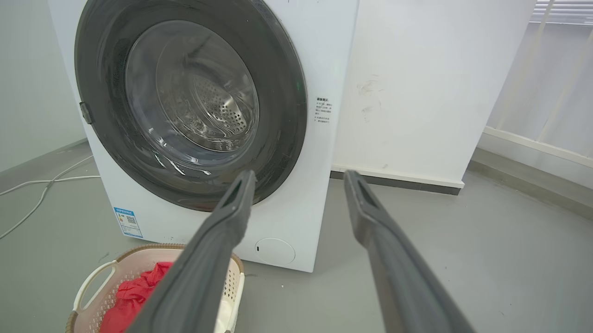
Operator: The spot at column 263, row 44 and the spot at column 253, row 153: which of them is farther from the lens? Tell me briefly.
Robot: The spot at column 253, row 153 is further.
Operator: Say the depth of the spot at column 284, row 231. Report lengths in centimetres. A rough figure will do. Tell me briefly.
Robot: It's roughly 60cm from the lens.
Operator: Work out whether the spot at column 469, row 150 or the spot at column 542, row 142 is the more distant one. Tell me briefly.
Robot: The spot at column 542, row 142 sits farther back.
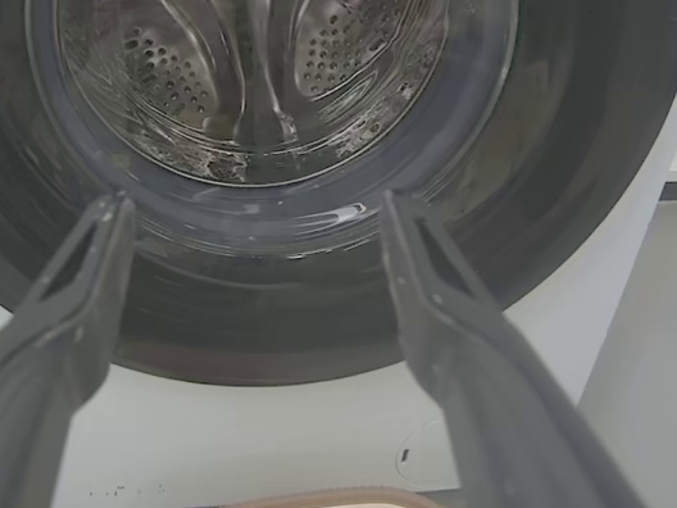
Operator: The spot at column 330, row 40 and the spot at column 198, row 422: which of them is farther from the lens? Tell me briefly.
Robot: The spot at column 198, row 422 is further.
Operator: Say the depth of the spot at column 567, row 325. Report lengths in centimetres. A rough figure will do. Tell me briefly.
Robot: It's roughly 57cm from the lens.
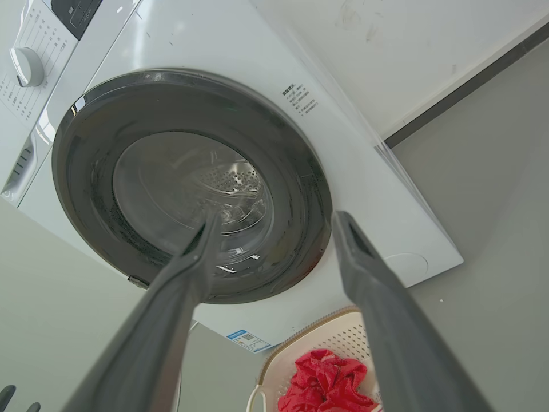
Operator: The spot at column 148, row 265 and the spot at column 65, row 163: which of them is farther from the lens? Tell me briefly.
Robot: The spot at column 148, row 265 is further.
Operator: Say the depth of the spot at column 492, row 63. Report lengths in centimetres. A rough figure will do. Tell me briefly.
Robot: It's roughly 87cm from the lens.
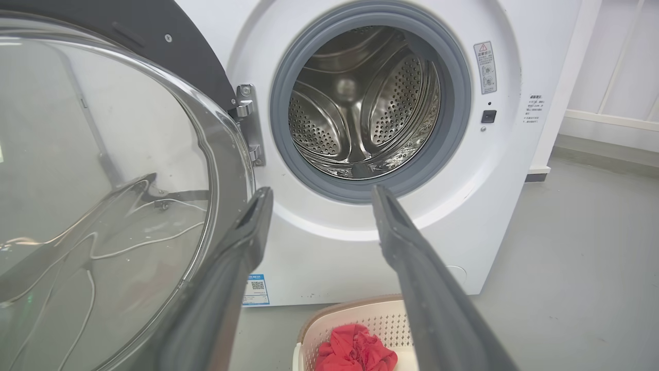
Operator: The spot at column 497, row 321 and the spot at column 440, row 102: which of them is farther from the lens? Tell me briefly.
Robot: The spot at column 497, row 321 is further.
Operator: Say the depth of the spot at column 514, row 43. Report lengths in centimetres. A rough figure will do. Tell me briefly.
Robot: It's roughly 37cm from the lens.
